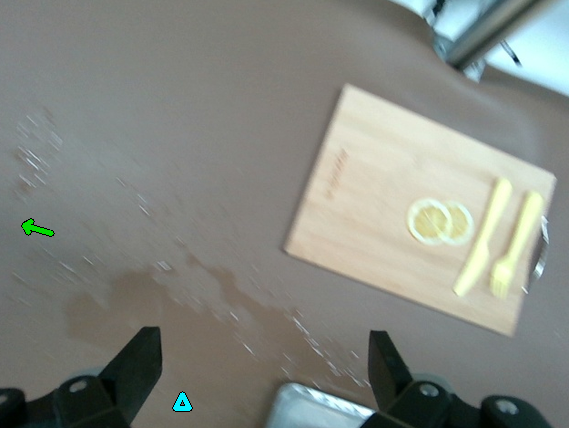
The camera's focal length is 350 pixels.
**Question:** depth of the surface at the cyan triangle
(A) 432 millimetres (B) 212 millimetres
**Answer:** A

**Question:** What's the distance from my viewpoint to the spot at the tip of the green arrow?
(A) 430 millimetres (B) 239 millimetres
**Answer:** A

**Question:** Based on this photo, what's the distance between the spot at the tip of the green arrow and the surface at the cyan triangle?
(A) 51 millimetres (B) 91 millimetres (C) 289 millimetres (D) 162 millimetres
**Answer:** C

